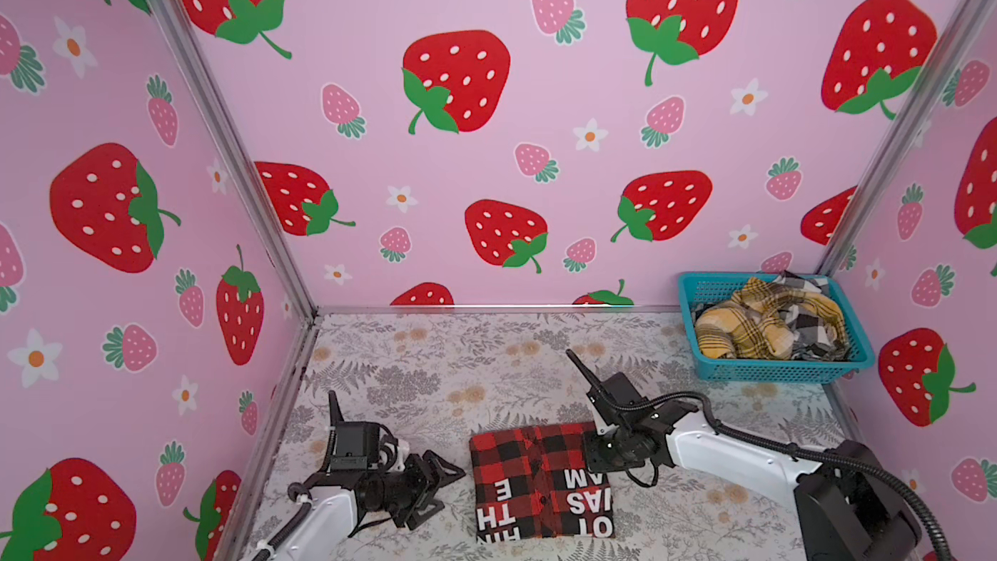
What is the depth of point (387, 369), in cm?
112.9
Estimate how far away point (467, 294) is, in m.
1.243
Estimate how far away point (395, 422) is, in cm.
104.2
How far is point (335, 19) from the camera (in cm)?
80.7
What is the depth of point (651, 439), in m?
0.663
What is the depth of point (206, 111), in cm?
87.0
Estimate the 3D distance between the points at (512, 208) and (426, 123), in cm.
23.0
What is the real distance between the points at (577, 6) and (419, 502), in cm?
79.3
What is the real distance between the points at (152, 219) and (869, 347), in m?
1.275
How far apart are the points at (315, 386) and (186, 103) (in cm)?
54.7
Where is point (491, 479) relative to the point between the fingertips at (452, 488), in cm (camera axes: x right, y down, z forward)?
6.1, -0.5, 4.8
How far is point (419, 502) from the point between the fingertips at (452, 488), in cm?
9.7
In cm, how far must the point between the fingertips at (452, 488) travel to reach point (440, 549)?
10.7
